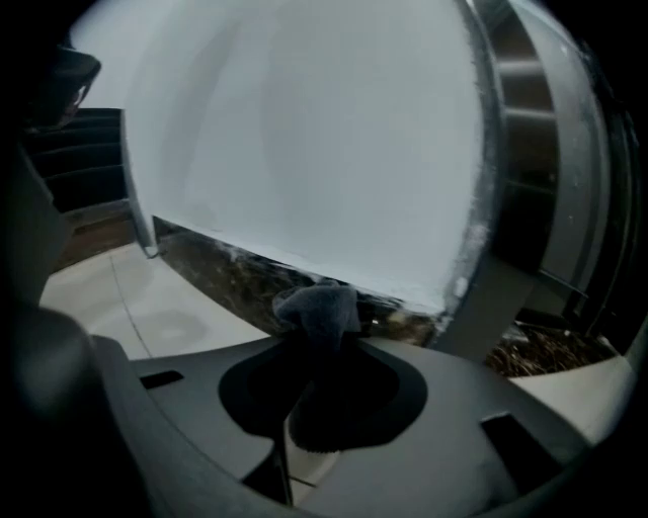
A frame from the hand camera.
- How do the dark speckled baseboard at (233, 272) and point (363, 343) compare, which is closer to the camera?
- Point (363, 343)
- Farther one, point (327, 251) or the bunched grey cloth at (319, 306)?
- Point (327, 251)
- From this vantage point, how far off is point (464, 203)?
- 10.0 centimetres
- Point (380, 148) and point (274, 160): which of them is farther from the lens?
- Point (274, 160)
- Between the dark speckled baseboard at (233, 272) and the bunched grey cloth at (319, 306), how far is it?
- 15.1 centimetres
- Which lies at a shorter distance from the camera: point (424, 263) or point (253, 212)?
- Point (424, 263)
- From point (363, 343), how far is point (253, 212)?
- 16.6 centimetres
